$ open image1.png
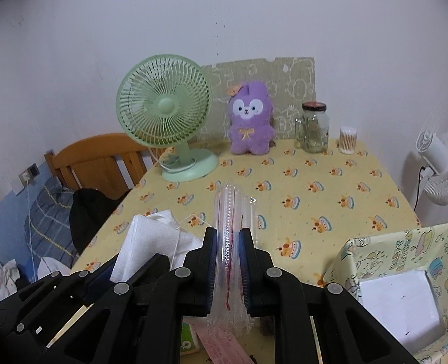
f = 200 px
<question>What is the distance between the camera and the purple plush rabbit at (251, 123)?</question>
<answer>Approx. 0.546 m.</answer>
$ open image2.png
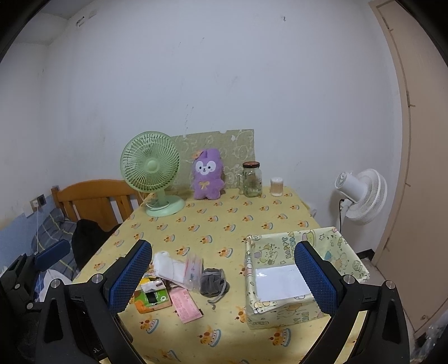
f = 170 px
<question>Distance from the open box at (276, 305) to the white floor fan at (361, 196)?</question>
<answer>Approx. 0.744 m.</answer>
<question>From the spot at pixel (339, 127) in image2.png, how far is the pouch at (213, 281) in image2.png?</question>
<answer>Approx. 0.902 m.</answer>
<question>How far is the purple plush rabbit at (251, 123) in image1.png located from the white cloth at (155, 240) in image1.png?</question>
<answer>Approx. 0.488 m.</answer>
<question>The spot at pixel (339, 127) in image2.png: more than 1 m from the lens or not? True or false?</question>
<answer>False.</answer>
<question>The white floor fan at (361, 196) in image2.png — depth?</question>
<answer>Approx. 0.622 m.</answer>
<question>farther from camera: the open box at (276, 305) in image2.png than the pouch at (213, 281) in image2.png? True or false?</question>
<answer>False.</answer>
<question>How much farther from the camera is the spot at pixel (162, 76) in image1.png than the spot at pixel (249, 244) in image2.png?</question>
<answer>0.052 m.</answer>
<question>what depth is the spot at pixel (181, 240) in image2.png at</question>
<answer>Approx. 0.497 m.</answer>
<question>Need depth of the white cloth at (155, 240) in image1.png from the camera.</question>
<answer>Approx. 0.123 m.</answer>
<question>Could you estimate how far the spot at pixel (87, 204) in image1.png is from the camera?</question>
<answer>Approx. 0.727 m.</answer>
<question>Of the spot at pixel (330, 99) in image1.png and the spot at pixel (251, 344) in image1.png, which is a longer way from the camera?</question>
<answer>The spot at pixel (330, 99) in image1.png.</answer>
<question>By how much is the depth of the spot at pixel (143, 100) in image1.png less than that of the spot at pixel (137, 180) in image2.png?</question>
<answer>0.169 m.</answer>
